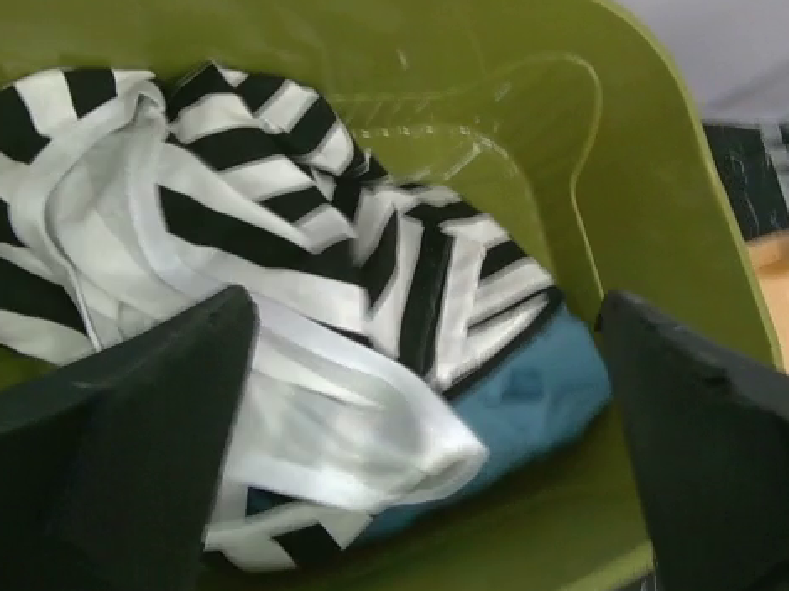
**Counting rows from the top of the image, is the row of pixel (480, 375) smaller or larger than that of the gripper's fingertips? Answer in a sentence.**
The row number is larger for pixel (480, 375).

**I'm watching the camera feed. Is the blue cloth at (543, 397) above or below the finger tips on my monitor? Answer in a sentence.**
In the image, the blue cloth at (543, 397) is below the finger tips.

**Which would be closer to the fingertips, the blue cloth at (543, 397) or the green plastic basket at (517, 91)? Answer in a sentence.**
The blue cloth is the closer one.

